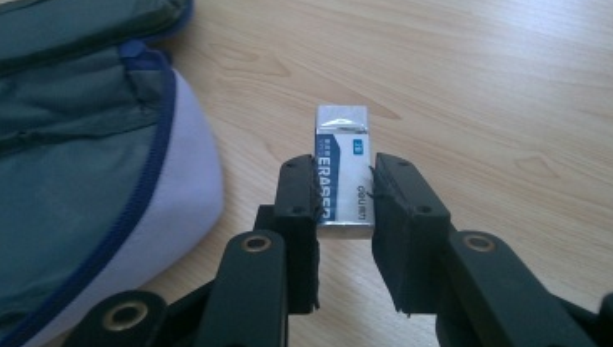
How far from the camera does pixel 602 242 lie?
0.533 ft

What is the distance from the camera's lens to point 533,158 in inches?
7.30

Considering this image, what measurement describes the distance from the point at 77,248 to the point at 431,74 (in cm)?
20.6

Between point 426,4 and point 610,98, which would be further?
point 426,4

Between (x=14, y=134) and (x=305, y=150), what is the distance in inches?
6.14

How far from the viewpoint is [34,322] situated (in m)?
0.117

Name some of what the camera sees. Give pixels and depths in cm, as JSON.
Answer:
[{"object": "pencil case", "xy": [66, 131], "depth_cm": 19.7}, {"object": "small rectangular paper-sleeved eraser", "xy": [344, 168], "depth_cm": 10.6}]

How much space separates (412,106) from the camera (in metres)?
0.205

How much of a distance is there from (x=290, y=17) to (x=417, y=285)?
21.9 cm

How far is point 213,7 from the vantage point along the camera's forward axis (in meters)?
0.259

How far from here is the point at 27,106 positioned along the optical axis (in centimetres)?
19.9

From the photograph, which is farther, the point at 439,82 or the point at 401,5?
the point at 401,5

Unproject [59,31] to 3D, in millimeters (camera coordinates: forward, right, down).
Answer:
(202, -137, -79)

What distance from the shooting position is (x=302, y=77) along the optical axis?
0.221m

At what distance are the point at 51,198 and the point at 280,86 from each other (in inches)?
5.21

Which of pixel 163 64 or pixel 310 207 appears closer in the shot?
pixel 310 207

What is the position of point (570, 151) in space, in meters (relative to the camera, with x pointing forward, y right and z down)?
(0.186, 0.138, -0.011)

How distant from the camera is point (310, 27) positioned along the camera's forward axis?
0.242 metres
